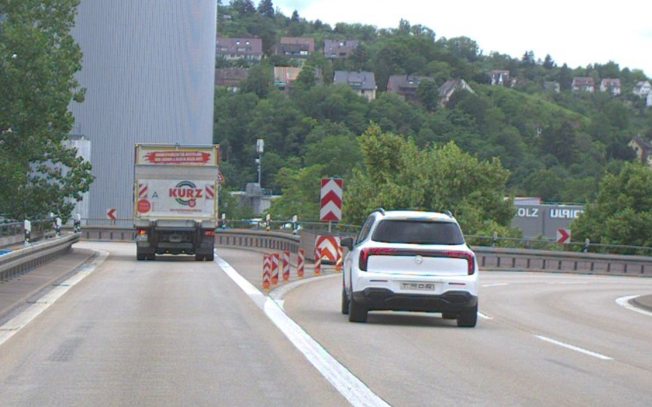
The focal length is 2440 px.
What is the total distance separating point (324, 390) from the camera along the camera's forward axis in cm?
2205

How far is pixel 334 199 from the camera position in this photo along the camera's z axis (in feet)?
230

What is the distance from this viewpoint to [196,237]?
73063 mm

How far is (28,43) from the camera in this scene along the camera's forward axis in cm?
7806

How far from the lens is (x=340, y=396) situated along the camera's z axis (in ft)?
69.4

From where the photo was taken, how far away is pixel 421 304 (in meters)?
34.5

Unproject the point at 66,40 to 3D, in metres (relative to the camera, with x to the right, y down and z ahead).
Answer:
(-8.35, -5.23, 78.67)

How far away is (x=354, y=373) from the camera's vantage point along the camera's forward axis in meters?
24.8

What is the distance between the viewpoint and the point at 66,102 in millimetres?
78697

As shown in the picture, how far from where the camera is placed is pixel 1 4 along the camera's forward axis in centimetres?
7829

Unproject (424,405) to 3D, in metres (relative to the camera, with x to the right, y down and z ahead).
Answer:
(0.82, 1.67, 20.37)
